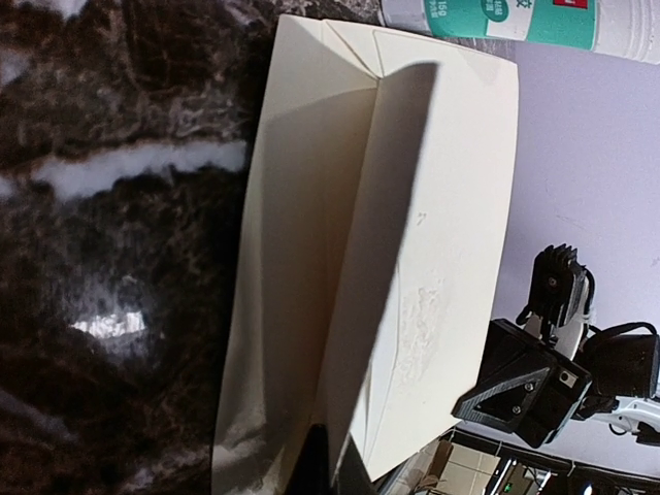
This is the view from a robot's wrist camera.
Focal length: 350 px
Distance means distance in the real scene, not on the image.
Q1. How far are the point at (476, 355) and the point at (351, 178) from each other?
A1. 15.4 centimeters

Q2. Please tell me the depth of the point at (528, 222) as seen from the camera.
A2. 68.1 centimeters

Q3. The point at (338, 131) is how far from the camera?
A3. 7.9 centimeters

Q4. Distance from the point at (469, 274) to the point at (570, 266)?
A4. 10.3 centimeters

